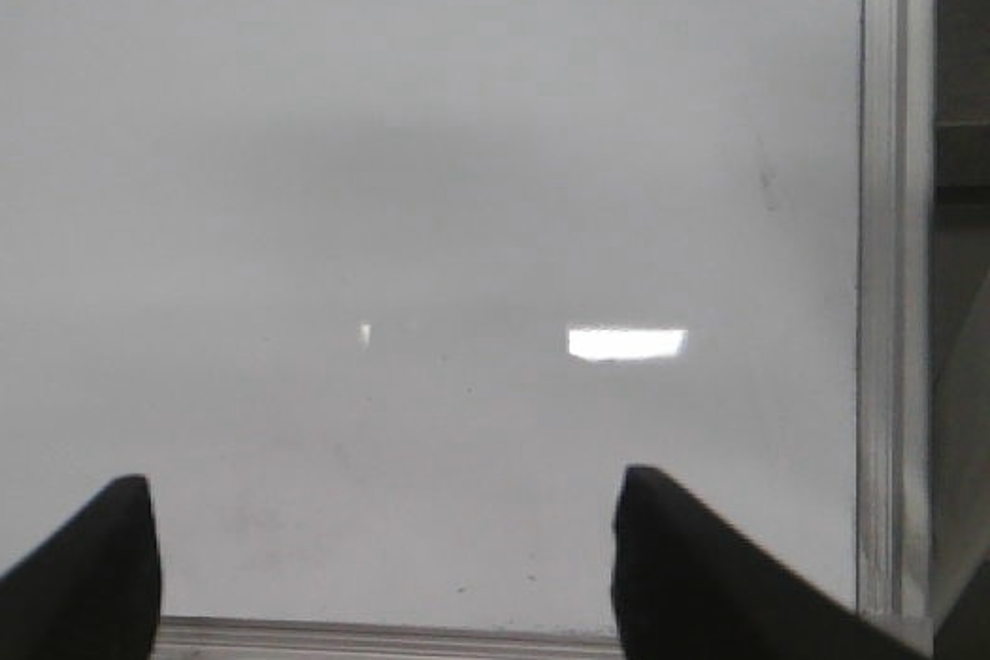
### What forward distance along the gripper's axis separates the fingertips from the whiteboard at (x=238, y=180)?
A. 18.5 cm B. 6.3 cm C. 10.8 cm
A

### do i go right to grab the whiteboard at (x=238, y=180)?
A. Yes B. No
B

